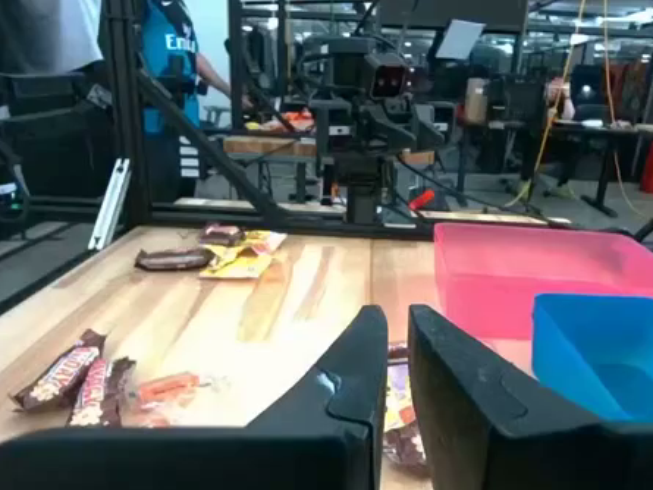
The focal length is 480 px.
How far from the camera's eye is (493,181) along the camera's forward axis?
4606 mm

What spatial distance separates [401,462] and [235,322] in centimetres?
24.3

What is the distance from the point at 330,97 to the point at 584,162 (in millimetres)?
4562

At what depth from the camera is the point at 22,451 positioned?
0.118 feet

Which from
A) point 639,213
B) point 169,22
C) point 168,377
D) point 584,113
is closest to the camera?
point 168,377

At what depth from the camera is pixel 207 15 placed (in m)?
2.55

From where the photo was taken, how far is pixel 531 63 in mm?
4395

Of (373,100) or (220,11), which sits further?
(220,11)

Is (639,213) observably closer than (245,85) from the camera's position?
No

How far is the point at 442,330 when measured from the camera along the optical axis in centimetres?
9.0

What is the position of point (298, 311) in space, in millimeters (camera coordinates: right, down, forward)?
(-29, 72, 523)

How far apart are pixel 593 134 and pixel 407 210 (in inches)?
158.04

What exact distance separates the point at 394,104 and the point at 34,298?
0.46m

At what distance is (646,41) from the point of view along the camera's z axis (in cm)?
431.5

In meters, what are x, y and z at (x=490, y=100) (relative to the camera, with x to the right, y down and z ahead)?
(1.414, -1.243, 4.042)

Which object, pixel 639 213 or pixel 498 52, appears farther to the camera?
pixel 498 52

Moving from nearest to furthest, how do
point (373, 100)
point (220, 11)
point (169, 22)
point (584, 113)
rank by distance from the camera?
point (373, 100) → point (169, 22) → point (220, 11) → point (584, 113)

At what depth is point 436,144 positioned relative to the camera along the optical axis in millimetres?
552

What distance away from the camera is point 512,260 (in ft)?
2.05

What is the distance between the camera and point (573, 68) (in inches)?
169.29

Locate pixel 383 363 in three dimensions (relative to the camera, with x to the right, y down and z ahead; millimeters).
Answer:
(9, 19, 77)

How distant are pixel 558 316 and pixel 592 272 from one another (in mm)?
243

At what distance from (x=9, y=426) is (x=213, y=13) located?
2.61m
